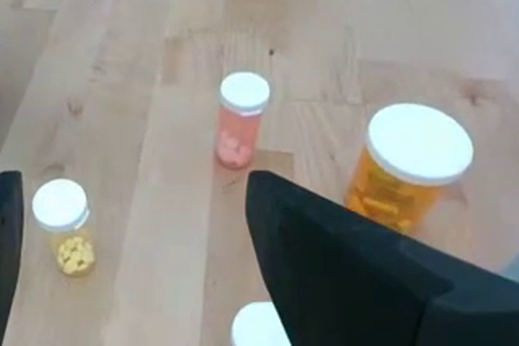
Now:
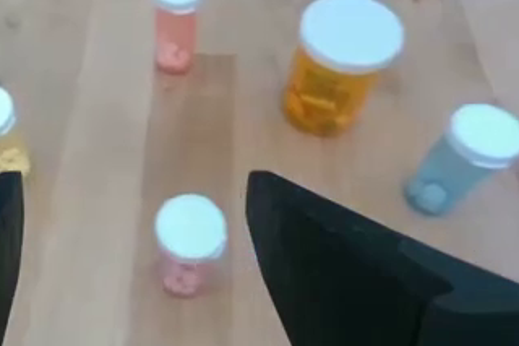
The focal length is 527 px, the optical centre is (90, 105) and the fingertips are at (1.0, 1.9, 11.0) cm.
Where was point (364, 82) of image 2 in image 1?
[431, 191]
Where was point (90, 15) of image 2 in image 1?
[149, 106]
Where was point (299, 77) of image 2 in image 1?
[362, 180]
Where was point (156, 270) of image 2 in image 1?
out of view
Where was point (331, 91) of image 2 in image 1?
[393, 195]
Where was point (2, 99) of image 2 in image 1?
[76, 194]
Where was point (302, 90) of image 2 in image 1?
[365, 192]
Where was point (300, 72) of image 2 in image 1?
[364, 175]
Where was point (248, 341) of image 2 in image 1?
out of view
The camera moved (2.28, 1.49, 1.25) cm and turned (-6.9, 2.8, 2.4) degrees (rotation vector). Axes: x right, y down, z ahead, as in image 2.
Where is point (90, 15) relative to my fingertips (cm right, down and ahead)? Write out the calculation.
In image 1: (149, 106)
Lens distortion: small
Corrected for the turn = (149, 106) rotated by (6.9, -2.8, -2.4) degrees = (122, 40)
Shift in x = 122 - 90 = 32 px
Pixels from centre = 122 - 90 = 32 px
Depth = (focal length * move right - pixels from centre * move ahead) / shift = (527 * 2.28 - 32 * 1.25) / 32 = (1201.56 - 40) / 32 = 1161.56 / 32 = 36.3 cm
Right of the camera = (x - centre x) * depth / focal length = (90 - 90) * 36.3 / 527 = 0.0 cm
Down from the camera = (y - centre y) * depth / focal length = (15 - 105) * 36.3 / 527 = -6.2 cm
Offset = (right, down, depth) - fingertips = (0.0, -6.2, 36.3) - (1.0, 1.9, 11.0) = (-1.0, -8.1, 25.3) cm
Would the fingertips close on that exact spot? no
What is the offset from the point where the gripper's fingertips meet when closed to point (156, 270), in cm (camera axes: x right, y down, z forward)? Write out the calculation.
In image 1: out of view, so can't triangulate
Depth ~ 25.4 cm
Right of the camera = (x - centre x) * depth / focal length = (156 - 90) * 25.4 / 527 = 3.2 cm
Down from the camera = (y - centre y) * depth / focal length = (270 - 105) * 25.4 / 527 = 8.0 cm
Offset = (right, down, depth) - fingertips = (3.2, 8.0, 25.4) - (1.0, 1.9, 11.0) = (2.2, 6.1, 14.4) cm
Would the fingertips close on that exact spot? no
